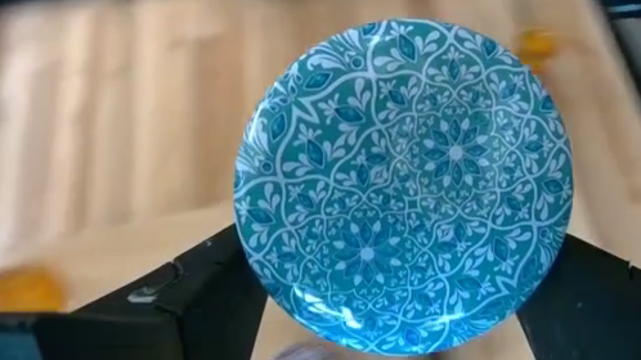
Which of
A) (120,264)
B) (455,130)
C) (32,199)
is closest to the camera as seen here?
(455,130)

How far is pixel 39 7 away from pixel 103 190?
0.264 meters

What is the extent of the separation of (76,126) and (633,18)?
62.9 centimetres

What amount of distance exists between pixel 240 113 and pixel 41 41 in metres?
0.256

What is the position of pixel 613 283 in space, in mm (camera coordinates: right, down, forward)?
(48, 17, 65)

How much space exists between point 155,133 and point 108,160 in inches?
2.04

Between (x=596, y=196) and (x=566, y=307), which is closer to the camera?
(x=566, y=307)

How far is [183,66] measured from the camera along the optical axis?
46.6 centimetres

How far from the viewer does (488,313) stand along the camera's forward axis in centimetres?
7.2

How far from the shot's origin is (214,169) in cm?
42.3

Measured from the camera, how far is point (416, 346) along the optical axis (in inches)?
2.88

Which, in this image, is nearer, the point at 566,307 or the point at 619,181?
the point at 566,307

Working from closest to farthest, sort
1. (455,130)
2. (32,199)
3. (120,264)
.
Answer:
(455,130) → (120,264) → (32,199)

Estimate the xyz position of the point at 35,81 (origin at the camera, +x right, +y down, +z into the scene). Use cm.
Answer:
(-31.1, -10.8, 47.1)

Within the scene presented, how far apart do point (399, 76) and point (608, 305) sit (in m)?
0.050

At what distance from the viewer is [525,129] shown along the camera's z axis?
0.219ft

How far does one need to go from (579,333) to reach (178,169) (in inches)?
15.86

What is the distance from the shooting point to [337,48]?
70 millimetres

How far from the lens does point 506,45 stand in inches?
17.57

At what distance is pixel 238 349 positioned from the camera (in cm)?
8.1

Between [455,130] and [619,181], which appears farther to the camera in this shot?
[619,181]

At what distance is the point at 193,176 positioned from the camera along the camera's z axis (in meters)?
0.421

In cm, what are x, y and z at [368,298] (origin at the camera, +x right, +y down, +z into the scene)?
(0.8, 2.0, 7.2)
